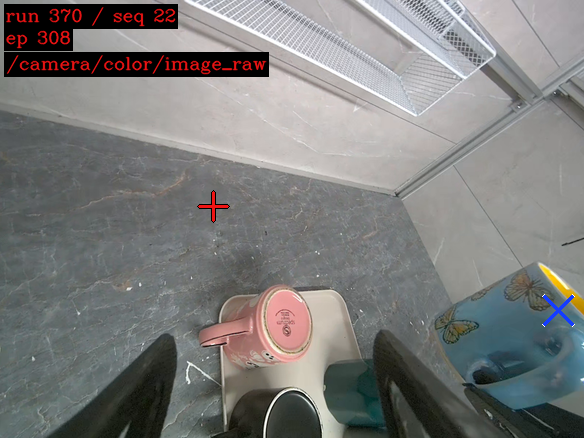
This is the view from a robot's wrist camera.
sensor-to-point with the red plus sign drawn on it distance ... 18.7 in.
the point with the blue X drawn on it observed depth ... 8.3 in.
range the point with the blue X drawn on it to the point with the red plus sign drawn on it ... 18.1 in.
